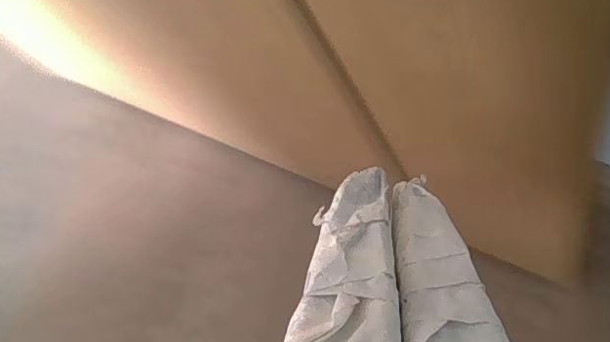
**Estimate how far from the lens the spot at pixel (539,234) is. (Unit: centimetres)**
55.6 centimetres.

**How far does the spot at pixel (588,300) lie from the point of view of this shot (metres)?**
0.653 metres.

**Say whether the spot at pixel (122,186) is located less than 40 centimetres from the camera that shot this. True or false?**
False.

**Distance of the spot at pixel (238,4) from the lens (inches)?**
16.5 inches.

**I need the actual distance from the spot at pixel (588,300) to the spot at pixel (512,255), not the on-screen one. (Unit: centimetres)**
9.3 centimetres.

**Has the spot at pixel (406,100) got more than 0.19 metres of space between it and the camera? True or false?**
True.

